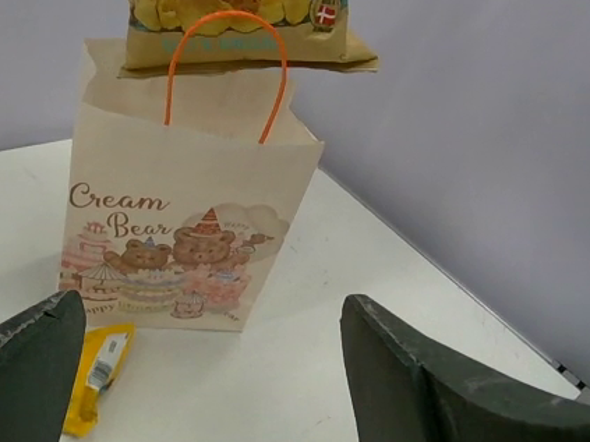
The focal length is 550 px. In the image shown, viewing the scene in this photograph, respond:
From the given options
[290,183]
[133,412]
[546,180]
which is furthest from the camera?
[546,180]

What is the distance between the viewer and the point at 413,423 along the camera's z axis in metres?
0.09

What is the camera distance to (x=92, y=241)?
1.577 ft

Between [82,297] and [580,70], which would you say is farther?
[580,70]

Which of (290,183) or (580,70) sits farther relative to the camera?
(580,70)

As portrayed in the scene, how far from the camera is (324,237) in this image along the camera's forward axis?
0.81 metres

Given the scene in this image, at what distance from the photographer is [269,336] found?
63.7 centimetres

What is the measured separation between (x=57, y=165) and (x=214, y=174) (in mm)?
397

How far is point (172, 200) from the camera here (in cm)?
46.0

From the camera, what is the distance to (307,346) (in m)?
0.65

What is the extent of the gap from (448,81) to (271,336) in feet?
1.50

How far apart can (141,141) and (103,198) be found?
68mm

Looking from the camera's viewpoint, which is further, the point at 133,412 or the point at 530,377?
the point at 530,377

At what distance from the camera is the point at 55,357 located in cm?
12.2

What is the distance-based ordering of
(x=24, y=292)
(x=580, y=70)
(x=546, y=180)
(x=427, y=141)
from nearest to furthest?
(x=24, y=292), (x=580, y=70), (x=546, y=180), (x=427, y=141)

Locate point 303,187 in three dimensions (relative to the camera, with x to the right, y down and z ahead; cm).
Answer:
(0.6, -2.8, 47.6)

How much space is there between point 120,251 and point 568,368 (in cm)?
64.9

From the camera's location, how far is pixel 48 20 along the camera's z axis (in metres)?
0.67

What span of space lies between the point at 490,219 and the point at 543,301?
0.14 metres

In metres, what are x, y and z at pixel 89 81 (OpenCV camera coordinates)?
(-0.164, -0.112, 0.427)

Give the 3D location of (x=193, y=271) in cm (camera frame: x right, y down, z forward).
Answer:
(-10.0, 4.9, 52.9)

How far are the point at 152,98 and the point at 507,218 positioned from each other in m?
0.56

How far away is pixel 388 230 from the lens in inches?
34.47
